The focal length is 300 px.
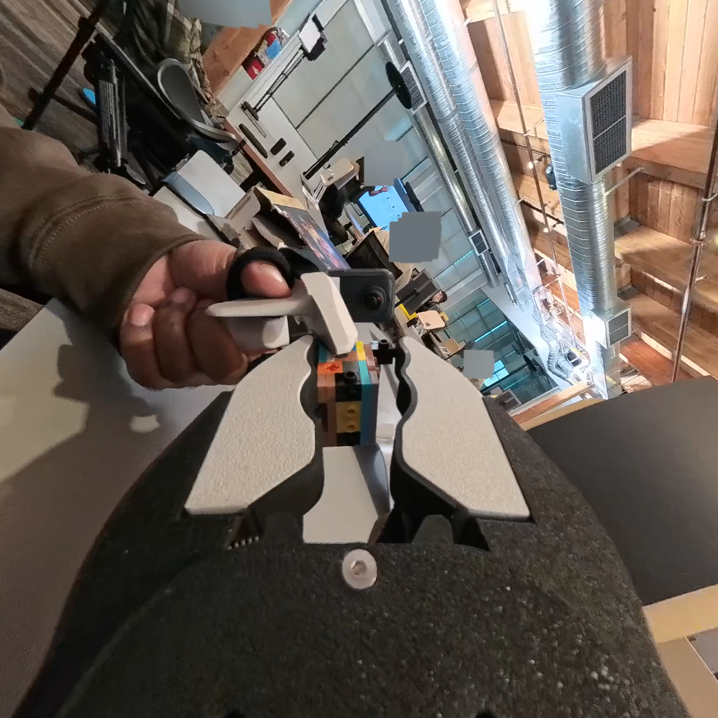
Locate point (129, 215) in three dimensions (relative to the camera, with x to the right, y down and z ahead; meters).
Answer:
(-0.145, -0.090, 0.190)

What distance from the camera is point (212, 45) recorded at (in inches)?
81.11

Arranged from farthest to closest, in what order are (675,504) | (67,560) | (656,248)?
(656,248) > (675,504) > (67,560)

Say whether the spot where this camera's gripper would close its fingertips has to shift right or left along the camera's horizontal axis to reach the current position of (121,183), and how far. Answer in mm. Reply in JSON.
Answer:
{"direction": "left", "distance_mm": 157}

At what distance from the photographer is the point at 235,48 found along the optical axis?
208.6 cm

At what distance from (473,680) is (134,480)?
20.5cm

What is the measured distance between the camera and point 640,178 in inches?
124.64

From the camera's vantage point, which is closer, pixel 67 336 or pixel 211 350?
pixel 211 350

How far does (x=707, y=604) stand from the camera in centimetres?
40.1

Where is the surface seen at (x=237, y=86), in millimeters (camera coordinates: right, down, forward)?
(-1758, -3941, 4352)

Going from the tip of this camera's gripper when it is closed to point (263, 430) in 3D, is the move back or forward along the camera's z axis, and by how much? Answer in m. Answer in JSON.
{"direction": "back", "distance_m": 0.064}

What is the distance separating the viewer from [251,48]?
210.1 centimetres

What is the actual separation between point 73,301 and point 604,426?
0.775 meters

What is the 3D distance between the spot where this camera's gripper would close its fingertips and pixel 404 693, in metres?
0.118

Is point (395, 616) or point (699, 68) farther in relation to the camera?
point (699, 68)

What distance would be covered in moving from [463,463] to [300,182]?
2.597 meters

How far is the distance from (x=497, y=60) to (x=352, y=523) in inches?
222.32

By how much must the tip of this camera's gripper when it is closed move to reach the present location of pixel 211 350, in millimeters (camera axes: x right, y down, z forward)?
(-81, 4, 22)

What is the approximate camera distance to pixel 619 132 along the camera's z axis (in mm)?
2259

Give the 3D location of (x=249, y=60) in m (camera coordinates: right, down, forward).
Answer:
(-0.798, -2.179, 2.198)

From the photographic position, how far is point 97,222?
183mm

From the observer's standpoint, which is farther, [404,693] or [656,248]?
[656,248]

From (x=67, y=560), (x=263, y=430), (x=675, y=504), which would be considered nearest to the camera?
(x=263, y=430)

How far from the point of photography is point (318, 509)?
0.290 m

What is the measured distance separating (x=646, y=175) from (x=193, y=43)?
13.426 feet

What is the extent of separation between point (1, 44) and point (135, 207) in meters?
2.703

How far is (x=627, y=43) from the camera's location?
2.504 meters
